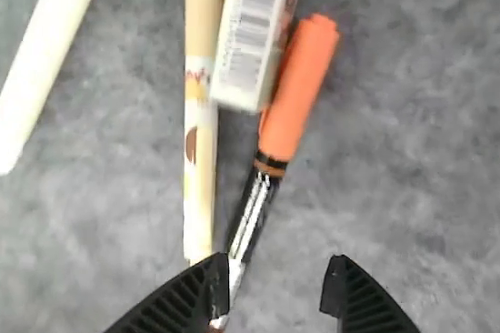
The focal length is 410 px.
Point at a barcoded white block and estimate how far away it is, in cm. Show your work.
Pixel: (250, 42)
Opposite edges: (219, 37), (282, 49)
Size in the image = √((282 − 219)² + (49 − 37)²) = 64 px
Physical size ≈ 1.9 cm
Distance from the camera = focal length × physical size / size in the image = 410 × 1.9 / 64 = 12.2 cm
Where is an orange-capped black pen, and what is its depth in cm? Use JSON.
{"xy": [278, 156], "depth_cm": 13.4}
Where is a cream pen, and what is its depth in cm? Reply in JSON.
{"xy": [203, 119], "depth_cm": 13.4}
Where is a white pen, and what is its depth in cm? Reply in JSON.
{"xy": [37, 74], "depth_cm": 13.5}
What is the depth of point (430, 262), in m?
0.153
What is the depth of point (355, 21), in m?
0.129
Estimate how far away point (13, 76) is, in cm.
13.7
